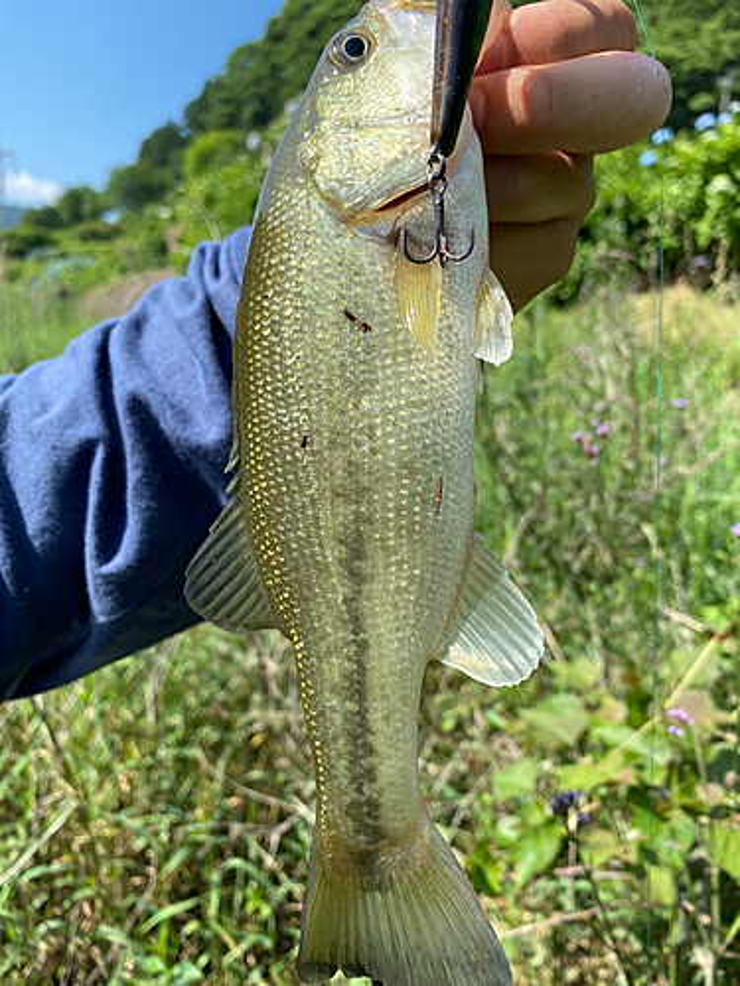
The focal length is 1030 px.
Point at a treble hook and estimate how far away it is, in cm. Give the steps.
Position in the image: (439, 215)
Edges: (437, 148), (441, 265)
Size in pixels = sqrt((441 - 437)^2 + (265 - 148)^2) = 117 px
True size ≈ 2.9 cm
Depth = focal length * true size / size in pixels = 1030 * 2.9 / 117 = 25.5 cm
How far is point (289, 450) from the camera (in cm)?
26.3
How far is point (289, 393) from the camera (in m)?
0.262
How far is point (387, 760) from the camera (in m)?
0.269
